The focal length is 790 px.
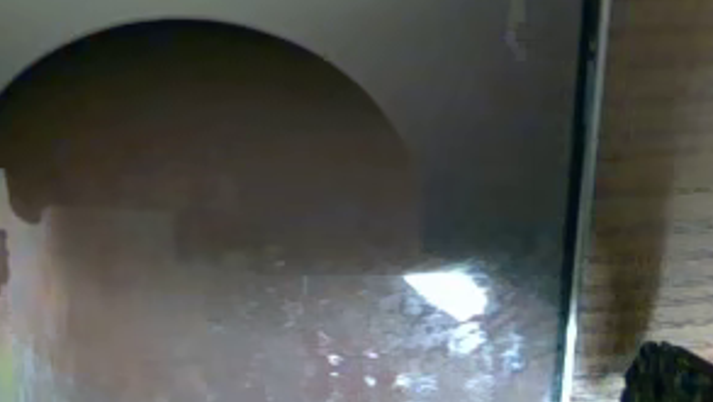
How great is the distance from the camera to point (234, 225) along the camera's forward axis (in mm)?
79

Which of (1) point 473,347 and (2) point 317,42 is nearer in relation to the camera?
(2) point 317,42

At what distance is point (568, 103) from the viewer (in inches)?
3.06

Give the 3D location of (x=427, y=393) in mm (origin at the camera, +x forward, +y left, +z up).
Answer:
(96, -8, -22)

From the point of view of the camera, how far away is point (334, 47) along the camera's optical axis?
0.070 m

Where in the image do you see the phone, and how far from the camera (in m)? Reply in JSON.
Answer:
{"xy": [198, 110], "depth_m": 0.071}

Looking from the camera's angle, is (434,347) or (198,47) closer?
(198,47)

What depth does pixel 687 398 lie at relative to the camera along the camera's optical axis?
95 millimetres

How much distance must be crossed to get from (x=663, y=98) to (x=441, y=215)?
27mm

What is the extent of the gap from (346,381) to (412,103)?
1.39 inches

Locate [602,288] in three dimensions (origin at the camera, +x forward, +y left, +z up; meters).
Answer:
(0.101, -0.029, -0.010)

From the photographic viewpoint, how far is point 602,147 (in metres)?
0.090

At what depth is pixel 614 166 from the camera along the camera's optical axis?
0.091 meters

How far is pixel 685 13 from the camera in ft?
0.271

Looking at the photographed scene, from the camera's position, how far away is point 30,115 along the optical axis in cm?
6.8

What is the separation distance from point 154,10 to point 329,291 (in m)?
0.036

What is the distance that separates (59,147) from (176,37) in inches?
0.62
